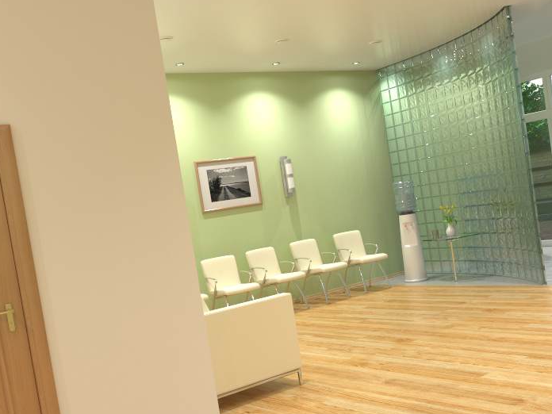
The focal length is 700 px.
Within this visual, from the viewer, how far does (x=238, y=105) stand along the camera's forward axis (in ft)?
32.4

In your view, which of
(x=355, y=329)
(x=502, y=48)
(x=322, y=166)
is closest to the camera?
(x=355, y=329)

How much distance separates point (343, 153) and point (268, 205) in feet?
5.49

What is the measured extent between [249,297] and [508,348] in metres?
4.60

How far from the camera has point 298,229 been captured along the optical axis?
10309 mm

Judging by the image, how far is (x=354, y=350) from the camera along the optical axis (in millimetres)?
6496

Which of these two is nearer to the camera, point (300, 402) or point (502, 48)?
point (300, 402)

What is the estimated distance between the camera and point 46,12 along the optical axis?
415 centimetres

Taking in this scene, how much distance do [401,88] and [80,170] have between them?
25.6 feet

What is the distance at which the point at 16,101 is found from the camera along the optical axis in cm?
400

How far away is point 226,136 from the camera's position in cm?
971

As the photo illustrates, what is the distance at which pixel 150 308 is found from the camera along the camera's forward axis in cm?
437

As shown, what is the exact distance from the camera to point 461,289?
9.10 meters

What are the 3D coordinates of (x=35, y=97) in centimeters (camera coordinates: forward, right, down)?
(407, -138, -63)

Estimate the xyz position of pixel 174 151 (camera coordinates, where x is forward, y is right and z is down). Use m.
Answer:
(4.57, -0.65, -0.35)

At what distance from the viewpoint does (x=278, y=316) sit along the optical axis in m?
5.46

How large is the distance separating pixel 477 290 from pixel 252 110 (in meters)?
3.93

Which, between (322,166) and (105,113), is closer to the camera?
(105,113)

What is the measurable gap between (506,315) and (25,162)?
4.99m

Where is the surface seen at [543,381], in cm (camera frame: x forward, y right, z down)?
(470, 181, 118)

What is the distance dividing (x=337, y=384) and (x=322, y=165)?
5.65 metres

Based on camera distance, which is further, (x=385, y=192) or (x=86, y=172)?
(x=385, y=192)

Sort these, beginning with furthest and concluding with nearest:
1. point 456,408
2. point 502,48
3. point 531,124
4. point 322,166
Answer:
point 531,124 > point 322,166 > point 502,48 > point 456,408
